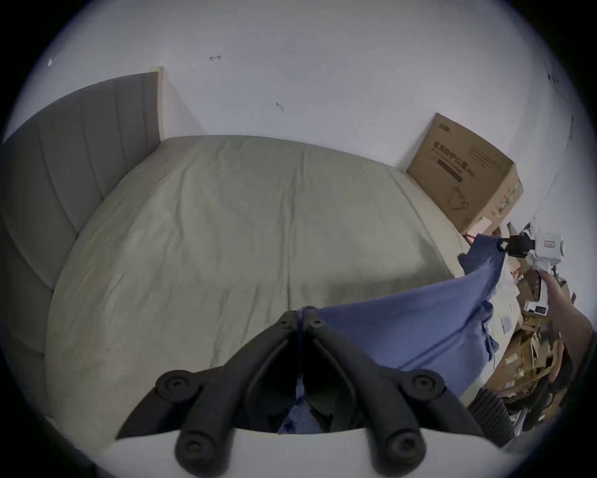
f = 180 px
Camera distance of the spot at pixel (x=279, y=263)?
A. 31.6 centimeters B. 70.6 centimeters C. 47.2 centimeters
A. 31.6 centimeters
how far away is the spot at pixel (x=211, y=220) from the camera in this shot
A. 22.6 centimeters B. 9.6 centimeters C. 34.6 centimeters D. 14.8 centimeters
C. 34.6 centimeters
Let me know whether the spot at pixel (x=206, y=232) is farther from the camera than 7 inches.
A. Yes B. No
A. Yes
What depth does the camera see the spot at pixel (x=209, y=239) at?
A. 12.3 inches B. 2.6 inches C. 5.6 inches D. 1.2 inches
A. 12.3 inches
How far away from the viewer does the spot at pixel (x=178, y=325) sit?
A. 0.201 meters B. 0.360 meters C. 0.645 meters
A. 0.201 meters
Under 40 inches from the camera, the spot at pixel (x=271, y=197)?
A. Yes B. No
A. Yes
